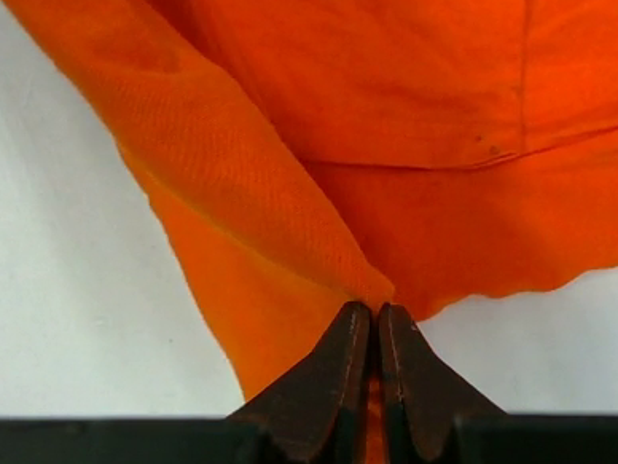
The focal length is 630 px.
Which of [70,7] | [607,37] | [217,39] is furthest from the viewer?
[217,39]

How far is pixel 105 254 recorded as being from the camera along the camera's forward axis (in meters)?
0.305

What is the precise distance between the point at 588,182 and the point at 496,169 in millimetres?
39

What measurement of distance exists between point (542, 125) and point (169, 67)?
6.08 inches

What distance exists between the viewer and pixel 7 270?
0.315m

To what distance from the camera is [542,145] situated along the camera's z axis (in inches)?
9.95

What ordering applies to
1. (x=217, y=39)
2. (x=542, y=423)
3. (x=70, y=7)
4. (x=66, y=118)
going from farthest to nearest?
(x=66, y=118), (x=217, y=39), (x=70, y=7), (x=542, y=423)

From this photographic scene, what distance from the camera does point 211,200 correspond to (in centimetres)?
17.4

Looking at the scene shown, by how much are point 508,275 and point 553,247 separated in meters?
0.022

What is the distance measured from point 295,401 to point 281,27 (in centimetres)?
20.5

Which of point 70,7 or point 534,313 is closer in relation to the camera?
point 70,7

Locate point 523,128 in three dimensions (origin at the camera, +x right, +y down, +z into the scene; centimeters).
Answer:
(8.9, -4.3, 25.3)

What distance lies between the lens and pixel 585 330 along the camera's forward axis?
0.887 feet

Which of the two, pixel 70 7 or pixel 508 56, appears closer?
pixel 70 7

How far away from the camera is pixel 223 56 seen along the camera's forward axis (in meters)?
0.269

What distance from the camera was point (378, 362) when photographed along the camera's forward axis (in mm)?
112

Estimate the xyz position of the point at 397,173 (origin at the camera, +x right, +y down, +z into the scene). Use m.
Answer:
(0.038, -0.025, 0.268)

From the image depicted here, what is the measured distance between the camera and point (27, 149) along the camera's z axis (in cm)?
30.1

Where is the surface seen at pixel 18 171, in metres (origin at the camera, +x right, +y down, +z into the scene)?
(-0.134, -0.028, 0.304)

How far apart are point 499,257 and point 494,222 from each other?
0.016 m

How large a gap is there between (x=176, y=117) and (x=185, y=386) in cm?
17.6

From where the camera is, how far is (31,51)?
0.954 ft

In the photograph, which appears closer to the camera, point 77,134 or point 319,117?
point 319,117
